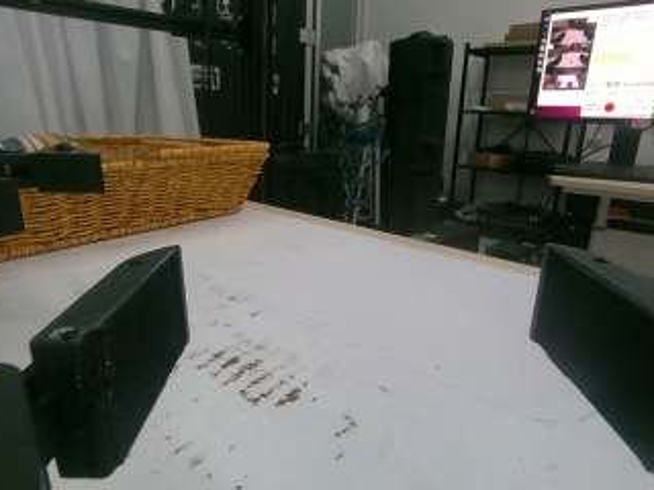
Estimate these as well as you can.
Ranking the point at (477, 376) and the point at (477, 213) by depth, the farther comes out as the point at (477, 213).
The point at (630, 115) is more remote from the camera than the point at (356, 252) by 3.0 feet.
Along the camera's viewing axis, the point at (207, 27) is 4.2 feet out.
